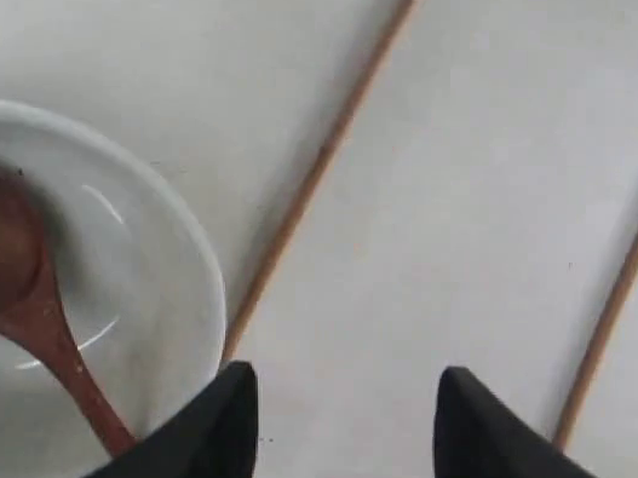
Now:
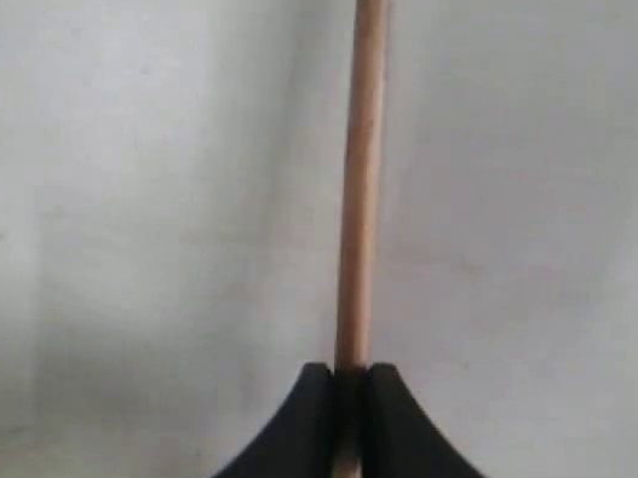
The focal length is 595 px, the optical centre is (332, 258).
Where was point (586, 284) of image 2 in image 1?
[480, 152]
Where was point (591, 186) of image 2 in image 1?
[495, 98]
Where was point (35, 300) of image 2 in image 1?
[202, 77]
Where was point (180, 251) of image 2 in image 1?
[292, 72]
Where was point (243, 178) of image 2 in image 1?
[337, 41]
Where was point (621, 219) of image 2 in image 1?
[504, 120]
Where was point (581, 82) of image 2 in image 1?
[502, 43]
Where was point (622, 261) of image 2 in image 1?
[499, 144]
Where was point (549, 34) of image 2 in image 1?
[494, 15]
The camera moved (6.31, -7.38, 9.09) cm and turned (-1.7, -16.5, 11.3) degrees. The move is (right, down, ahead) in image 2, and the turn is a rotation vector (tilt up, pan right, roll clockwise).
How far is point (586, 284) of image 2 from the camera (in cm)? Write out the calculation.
Same point in image 1: (480, 152)
Lens distortion: small
With the camera's turn undone = (480, 152) rotated by (1.7, 16.5, -11.3) degrees = (652, 71)
Parallax in y = 71 − 284 = -213 px
Pixels from centre = 71 − 258 = -187 px
Depth = (focal length × move down − pixels from centre × move ahead) / parallax = (595 × (-7.38) − (-187) × 9.09) / (-213) = (-4391.1 − (-1699.83)) / (-213) = -2691.27 / (-213) = 12.6 cm
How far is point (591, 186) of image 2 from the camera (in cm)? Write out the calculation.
Same point in image 1: (495, 98)
Lens distortion: small
With the camera's turn undone = (495, 98) rotated by (1.7, 16.5, -11.3) degrees = (659, 6)
Parallax in y = 6 − 186 = -180 px
Pixels from centre = 6 − 258 = -252 px
Depth = (focal length × move down − pixels from centre × move ahead) / parallax = (595 × (-7.38) − (-252) × 9.09) / (-180) = (-4391.1 − (-2290.68)) / (-180) = -2100.42 / (-180) = 11.7 cm
